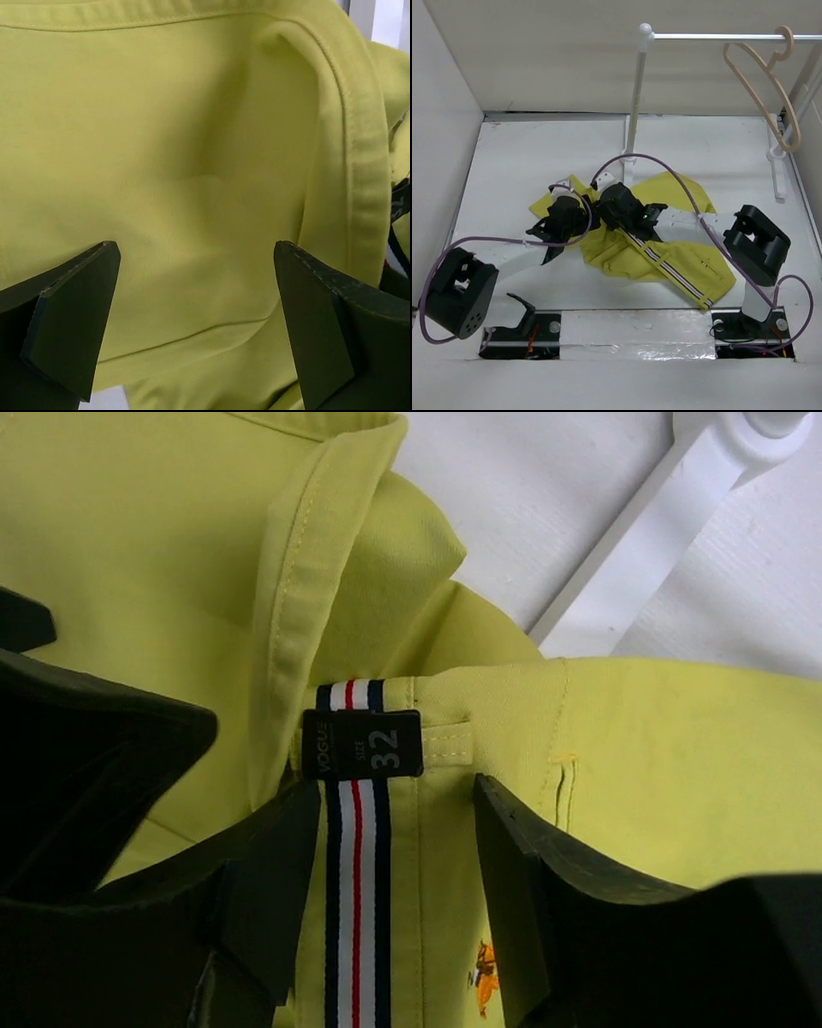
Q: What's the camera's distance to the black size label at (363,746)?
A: Approximately 13.5 cm.
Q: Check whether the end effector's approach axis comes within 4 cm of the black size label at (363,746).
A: yes
